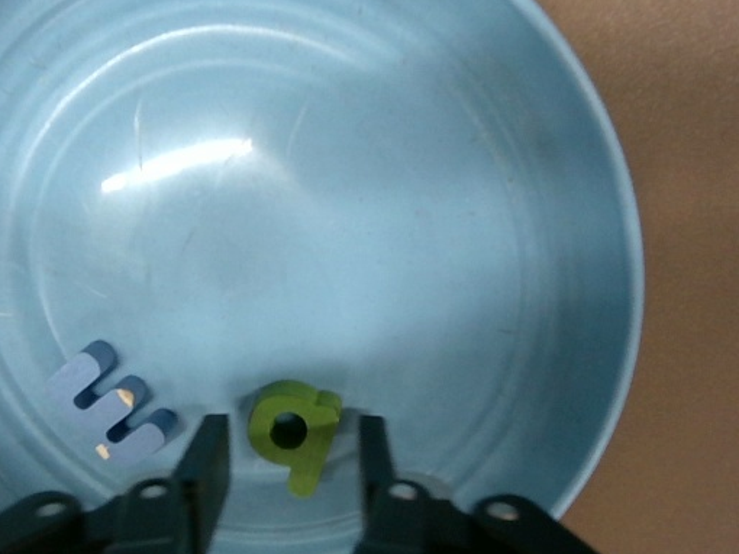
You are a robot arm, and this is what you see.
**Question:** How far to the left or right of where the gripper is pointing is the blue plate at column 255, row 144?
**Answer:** left by 8 mm

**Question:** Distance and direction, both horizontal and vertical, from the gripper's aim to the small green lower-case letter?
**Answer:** right by 1 mm / up by 17 mm

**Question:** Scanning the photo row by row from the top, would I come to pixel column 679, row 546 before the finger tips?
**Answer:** no

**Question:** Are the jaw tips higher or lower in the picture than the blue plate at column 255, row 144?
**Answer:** lower

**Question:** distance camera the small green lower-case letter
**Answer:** 160 mm

